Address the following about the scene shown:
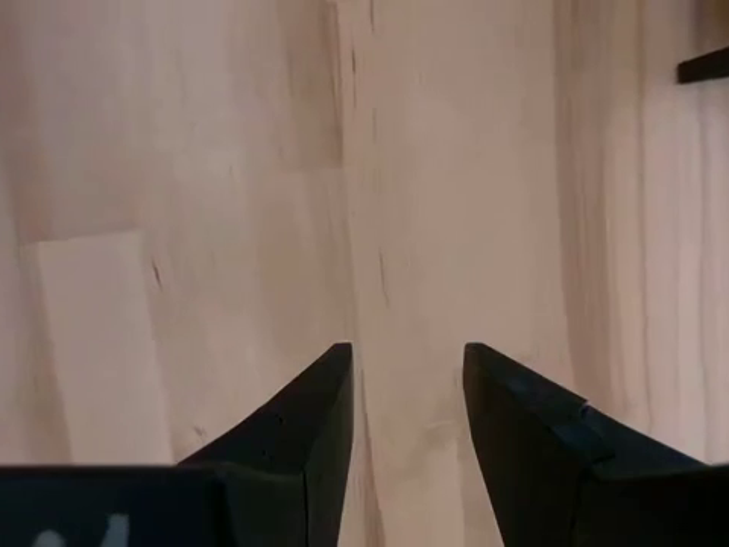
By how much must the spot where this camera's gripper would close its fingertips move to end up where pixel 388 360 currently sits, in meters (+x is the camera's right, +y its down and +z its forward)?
(0.000, 0.024, 0.134)

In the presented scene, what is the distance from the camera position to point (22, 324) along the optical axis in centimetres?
20.6

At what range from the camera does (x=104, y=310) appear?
0.21 meters

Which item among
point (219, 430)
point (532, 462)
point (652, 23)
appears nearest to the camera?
point (532, 462)

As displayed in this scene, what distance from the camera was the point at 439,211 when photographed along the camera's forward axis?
0.24m

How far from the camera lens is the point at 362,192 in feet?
0.76

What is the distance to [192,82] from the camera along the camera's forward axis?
21.0 cm

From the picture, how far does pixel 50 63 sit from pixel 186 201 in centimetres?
7.5

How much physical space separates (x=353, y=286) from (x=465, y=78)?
0.372ft

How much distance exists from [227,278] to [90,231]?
0.195 feet

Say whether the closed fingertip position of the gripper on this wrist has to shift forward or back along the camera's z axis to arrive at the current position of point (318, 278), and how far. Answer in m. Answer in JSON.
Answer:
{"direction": "forward", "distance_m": 0.122}

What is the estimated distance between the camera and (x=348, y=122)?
8.90 inches

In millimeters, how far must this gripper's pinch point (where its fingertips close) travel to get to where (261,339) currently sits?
134

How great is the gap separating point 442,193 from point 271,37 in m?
0.10

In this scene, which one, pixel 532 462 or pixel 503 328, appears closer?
pixel 532 462

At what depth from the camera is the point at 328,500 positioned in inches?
2.93

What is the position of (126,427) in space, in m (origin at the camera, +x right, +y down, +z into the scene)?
(-0.107, 0.069, 0.220)

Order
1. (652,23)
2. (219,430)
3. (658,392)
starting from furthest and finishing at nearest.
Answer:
1. (658,392)
2. (652,23)
3. (219,430)

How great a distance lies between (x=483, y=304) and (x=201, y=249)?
0.14m

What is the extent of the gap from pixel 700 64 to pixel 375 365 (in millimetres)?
223

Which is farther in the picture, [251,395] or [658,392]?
[658,392]

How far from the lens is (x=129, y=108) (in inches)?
8.12

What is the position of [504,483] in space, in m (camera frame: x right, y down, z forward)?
(0.025, 0.037, 0.086)

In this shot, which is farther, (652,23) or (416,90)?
(652,23)

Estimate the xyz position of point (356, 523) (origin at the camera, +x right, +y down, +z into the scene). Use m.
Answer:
(-0.004, 0.128, 0.249)

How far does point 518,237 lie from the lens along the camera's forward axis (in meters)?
0.25

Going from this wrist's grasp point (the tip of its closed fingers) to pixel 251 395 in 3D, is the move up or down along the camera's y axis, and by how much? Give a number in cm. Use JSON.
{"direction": "down", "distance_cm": 3.8}
